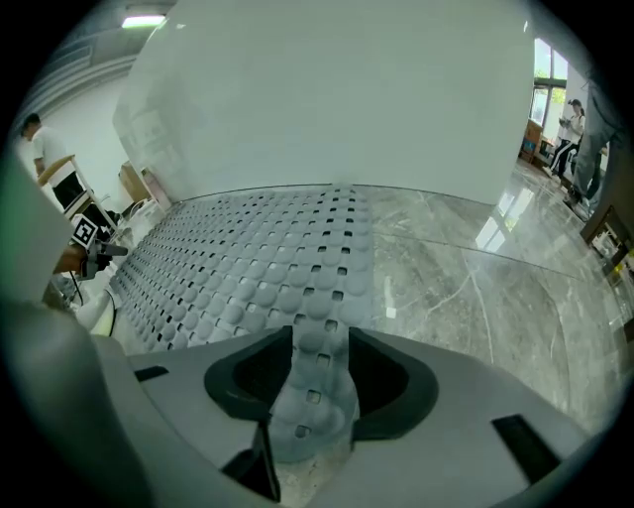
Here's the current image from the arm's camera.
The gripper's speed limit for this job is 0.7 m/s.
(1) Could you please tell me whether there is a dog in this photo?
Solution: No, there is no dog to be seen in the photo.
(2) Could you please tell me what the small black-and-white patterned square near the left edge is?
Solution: It appears to be a printed square visual marker, like those used for tracking.
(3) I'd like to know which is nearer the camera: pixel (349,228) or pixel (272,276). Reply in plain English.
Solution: Pixel (272,276) is closer to the camera.
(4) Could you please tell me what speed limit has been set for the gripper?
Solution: The gripper's speed limit is set to 0.7 m/s.
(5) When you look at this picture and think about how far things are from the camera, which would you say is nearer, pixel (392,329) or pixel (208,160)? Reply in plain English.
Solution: Pixel (392,329) is closer to the camera.
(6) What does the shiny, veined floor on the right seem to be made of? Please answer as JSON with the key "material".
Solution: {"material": "polished marble or marble-look tile"}
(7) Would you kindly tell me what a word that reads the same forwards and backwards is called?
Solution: A palindrome
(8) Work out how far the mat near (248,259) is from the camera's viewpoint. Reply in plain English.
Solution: It's roughly 17.4 cm from the lens.
